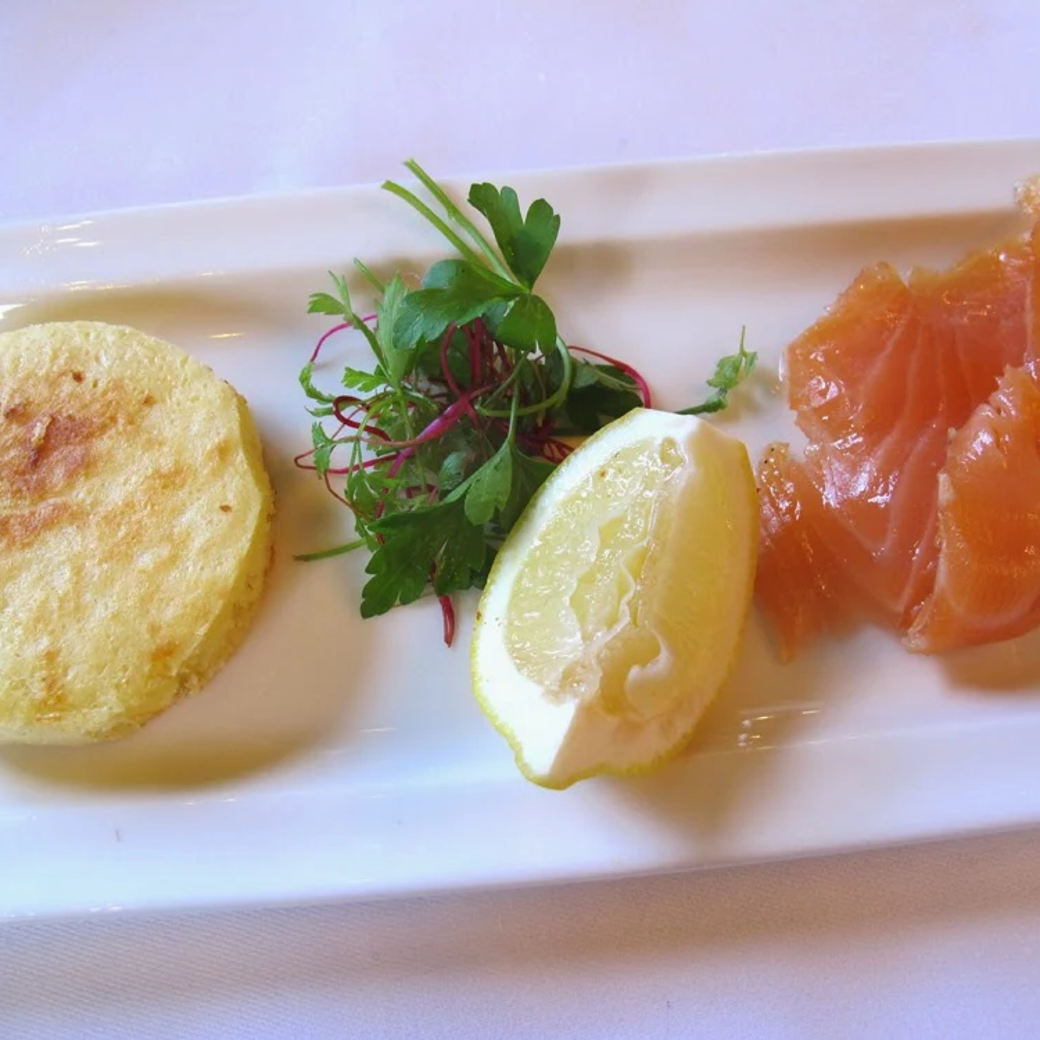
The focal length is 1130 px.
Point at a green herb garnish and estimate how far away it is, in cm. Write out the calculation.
Location: (459, 398)
Edges: (372, 614), (542, 198)
Apparent size = √((542 - 372)² + (614 - 198)²) = 449 px
True size ≈ 8.0 cm
Distance = focal length × true size / apparent size = 1130 × 8.0 / 449 = 20.1 cm
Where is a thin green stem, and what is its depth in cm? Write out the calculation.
Location: (461, 219)
Edges: (408, 160), (515, 280)
Apparent size = √((515 - 408)² + (280 - 160)²) = 161 px
True size ≈ 3.0 cm
Distance = focal length × true size / apparent size = 1130 × 3.0 / 161 = 21.1 cm
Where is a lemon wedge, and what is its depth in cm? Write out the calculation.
Location: (620, 601)
Edges: (540, 784), (698, 420)
Apparent size = √((698 - 540)² + (784 - 420)²) = 397 px
True size ≈ 6.2 cm
Distance = focal length × true size / apparent size = 1130 × 6.2 / 397 = 17.6 cm
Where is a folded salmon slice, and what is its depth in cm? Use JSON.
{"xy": [992, 440], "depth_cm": 17.9}
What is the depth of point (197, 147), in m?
0.254
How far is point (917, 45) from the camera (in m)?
0.256
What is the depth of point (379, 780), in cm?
18.7
